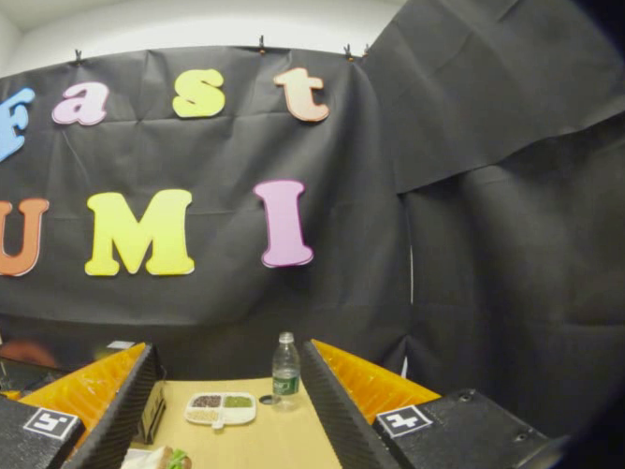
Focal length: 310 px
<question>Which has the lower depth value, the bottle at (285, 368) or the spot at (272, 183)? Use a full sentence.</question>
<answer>Weighing the bottle at (285, 368) against the spot at (272, 183) for camera distance, the nearer is the bottle at (285, 368).</answer>
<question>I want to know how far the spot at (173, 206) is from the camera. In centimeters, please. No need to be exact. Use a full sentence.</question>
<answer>The range from the camera to the spot at (173, 206) is 81 centimeters.</answer>
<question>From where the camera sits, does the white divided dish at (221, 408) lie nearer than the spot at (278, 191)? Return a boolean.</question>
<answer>true</answer>
